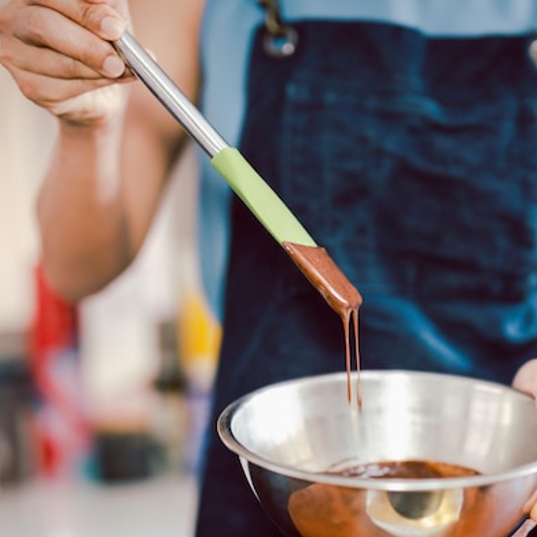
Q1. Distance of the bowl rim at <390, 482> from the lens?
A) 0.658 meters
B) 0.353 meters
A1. A

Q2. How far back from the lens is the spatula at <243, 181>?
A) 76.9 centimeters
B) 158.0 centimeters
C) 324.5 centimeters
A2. A

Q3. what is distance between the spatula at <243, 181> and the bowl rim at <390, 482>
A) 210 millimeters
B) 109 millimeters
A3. A

